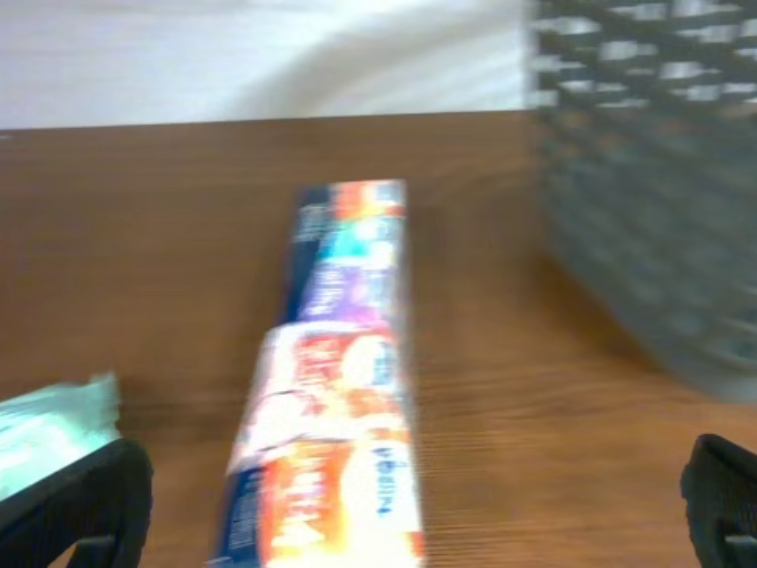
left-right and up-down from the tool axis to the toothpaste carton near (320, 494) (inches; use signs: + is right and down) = -1.7, 3.2
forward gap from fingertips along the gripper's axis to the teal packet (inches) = 4.0
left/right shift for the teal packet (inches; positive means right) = -7.5
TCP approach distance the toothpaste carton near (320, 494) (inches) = 2.6
